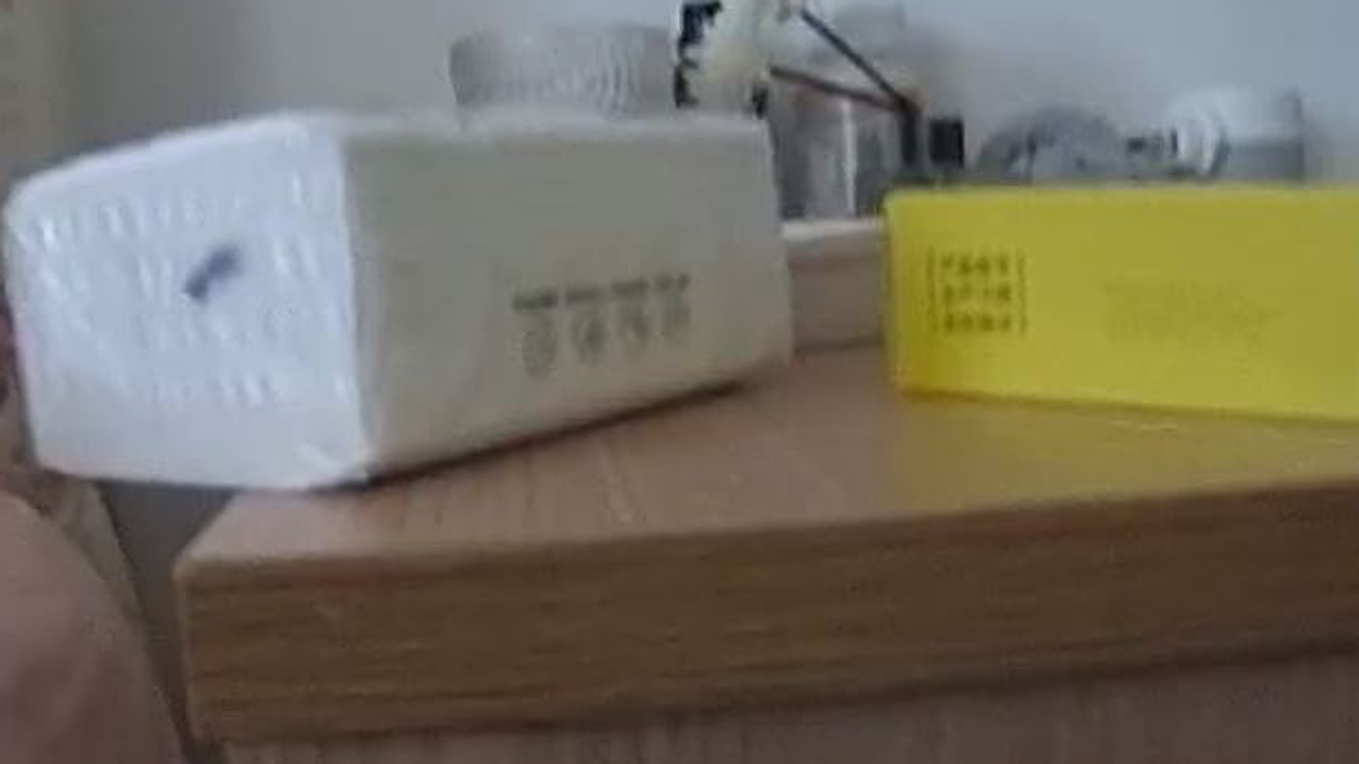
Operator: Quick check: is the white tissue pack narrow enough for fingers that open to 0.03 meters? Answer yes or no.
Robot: No.
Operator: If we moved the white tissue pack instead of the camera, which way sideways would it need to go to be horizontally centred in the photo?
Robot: Right.
